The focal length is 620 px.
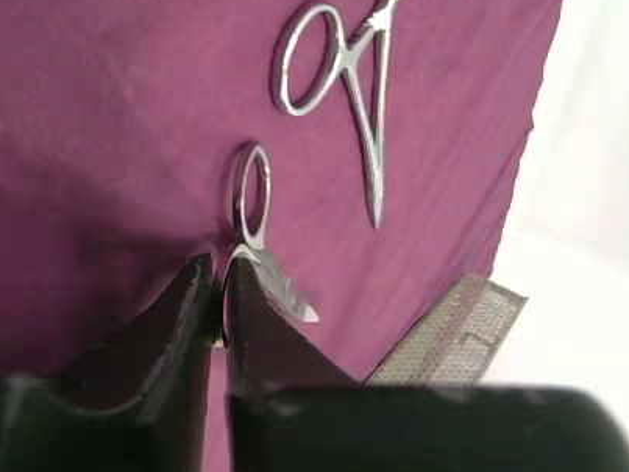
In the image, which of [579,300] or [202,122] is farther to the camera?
[579,300]

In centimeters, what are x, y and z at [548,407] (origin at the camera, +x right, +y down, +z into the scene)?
(1.2, 0.9, 3.4)

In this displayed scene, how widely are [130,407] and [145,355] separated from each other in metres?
0.02

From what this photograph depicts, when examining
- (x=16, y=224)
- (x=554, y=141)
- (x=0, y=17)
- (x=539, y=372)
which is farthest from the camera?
(x=539, y=372)

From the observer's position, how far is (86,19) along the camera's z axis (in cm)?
8.7

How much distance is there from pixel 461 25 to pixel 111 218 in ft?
0.61

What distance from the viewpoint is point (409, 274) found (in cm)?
40.6

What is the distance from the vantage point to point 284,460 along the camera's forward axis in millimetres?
31

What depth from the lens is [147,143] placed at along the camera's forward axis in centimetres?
11.4

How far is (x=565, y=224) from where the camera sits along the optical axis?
1030mm

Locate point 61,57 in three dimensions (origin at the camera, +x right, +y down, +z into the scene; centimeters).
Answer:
(-3.8, -2.7, 8.7)

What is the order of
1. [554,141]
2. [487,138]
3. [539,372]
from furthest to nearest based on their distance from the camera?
[539,372] → [554,141] → [487,138]

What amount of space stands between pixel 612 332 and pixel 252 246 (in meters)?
1.03

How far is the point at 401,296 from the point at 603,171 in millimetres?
553

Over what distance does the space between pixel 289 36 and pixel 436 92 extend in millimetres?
140

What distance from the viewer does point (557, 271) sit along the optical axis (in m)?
1.10

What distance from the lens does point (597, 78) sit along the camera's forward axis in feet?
2.33

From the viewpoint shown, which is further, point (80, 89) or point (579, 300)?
point (579, 300)

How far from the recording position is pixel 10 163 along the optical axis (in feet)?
0.29

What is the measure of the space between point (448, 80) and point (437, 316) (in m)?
0.32

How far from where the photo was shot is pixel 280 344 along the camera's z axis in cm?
9.1

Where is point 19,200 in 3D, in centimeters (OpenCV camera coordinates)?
(-4.7, -0.6, 9.3)
